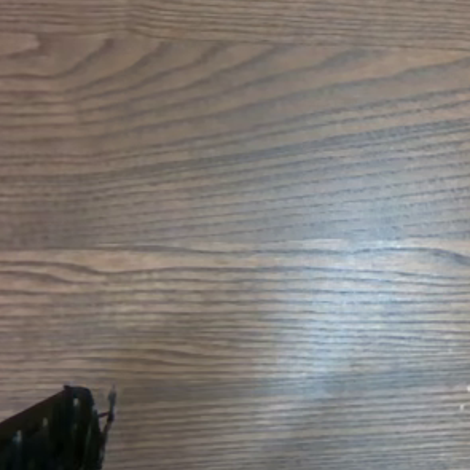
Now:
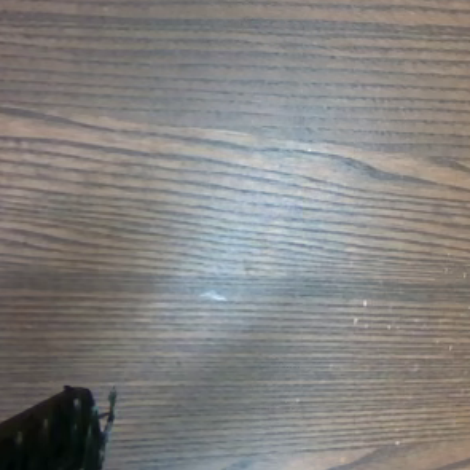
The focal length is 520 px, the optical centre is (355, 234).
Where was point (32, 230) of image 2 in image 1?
[165, 348]
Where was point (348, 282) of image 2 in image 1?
[449, 369]
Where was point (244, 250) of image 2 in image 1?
[348, 348]
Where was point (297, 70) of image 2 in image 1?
[378, 176]
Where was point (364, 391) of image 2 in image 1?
out of view
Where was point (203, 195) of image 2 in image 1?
[306, 300]
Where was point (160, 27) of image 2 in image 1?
[257, 158]
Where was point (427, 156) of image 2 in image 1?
out of view
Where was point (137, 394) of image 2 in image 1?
out of view
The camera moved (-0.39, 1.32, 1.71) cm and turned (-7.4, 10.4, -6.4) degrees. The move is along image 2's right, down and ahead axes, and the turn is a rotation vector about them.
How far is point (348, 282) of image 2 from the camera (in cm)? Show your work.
Match in image 1: (449, 369)
Lens distortion: small
With the camera's turn undone = (449, 369) rotated by (7.4, -10.4, 6.4) degrees = (341, 302)
Parallax in y = 302 - 282 = 20 px
Pixels from centre = 302 - 234 = 68 px
Depth = (focal length * move down - pixels from centre * move ahead) / parallax = (520 * 1.32 - 68 * 1.71) / 20 = (686.4 - 116.28) / 20 = 570.12 / 20 = 28.5 cm
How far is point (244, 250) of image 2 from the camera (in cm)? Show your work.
Match in image 1: (348, 348)
Lens distortion: small
With the camera's turn undone = (348, 348) rotated by (7.4, -10.4, 6.4) degrees = (244, 274)
Parallax in y = 274 - 250 = 24 px
Pixels from centre = 274 - 234 = 40 px
Depth = (focal length * move down - pixels from centre * move ahead) / parallax = (520 * 1.32 - 40 * 1.71) / 24 = (686.4 - 68.4) / 24 = 618 / 24 = 25.8 cm
